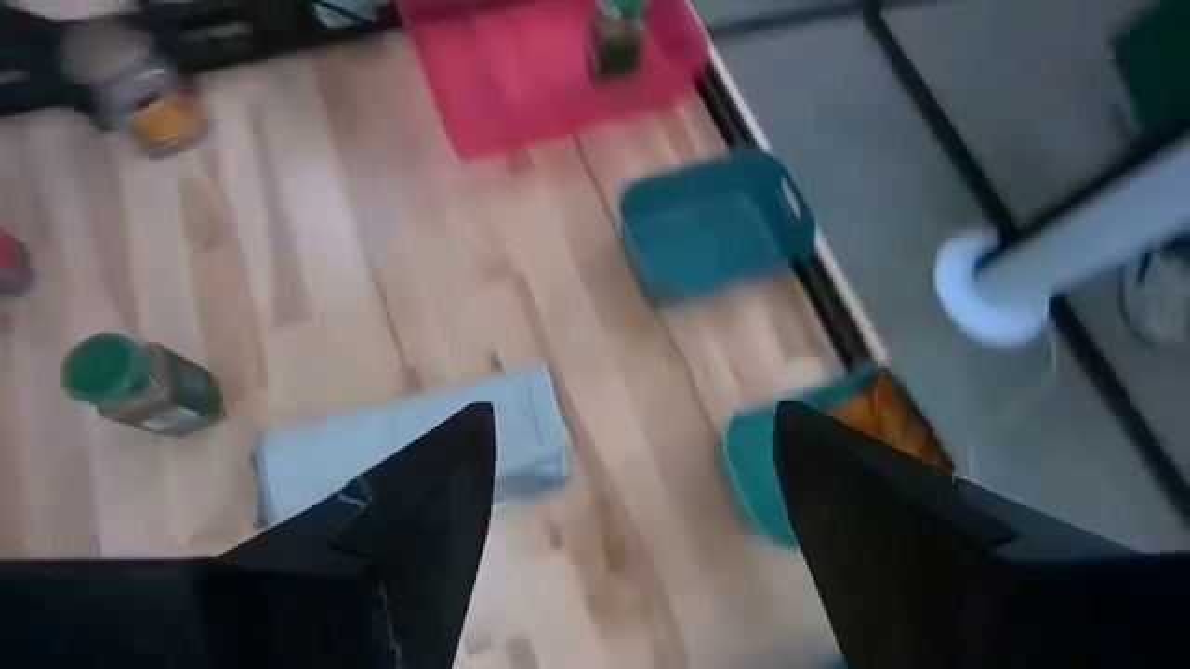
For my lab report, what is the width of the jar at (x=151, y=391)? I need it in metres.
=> 0.058 metres
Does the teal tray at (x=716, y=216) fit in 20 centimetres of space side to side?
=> yes
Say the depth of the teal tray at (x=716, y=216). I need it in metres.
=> 0.555 metres
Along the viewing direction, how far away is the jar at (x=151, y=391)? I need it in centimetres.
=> 38.1 centimetres
